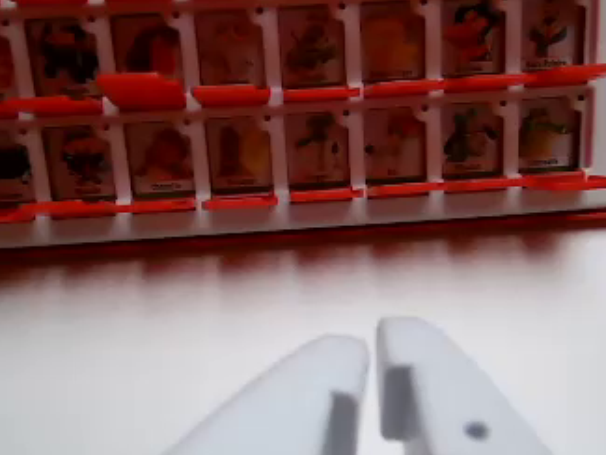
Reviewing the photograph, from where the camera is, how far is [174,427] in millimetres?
219

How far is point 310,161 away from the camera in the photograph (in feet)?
0.86

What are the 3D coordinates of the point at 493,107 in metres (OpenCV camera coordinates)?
(0.075, -0.048, 0.261)

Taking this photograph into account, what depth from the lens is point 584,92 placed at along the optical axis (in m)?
0.26

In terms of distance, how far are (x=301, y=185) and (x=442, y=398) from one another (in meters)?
0.19

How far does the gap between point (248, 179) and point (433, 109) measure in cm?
7.8

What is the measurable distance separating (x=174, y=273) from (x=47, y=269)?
0.05 metres

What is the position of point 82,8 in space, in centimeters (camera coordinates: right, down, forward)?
(-8.1, -8.0, 24.5)

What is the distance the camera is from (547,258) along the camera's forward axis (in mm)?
263

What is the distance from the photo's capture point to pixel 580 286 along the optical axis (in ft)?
0.84

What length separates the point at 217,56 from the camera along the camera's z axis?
253 mm

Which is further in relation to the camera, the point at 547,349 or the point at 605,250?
the point at 605,250

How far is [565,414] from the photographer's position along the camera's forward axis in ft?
0.73

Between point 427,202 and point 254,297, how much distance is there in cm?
8.0

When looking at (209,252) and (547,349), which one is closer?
(547,349)

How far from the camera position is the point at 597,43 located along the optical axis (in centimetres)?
25.7

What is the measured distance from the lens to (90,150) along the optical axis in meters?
0.26

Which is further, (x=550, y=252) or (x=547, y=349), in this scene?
(x=550, y=252)

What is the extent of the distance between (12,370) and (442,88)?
191 millimetres

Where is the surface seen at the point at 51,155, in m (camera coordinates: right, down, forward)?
(-0.098, -0.028, 0.255)

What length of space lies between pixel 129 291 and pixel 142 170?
48 mm
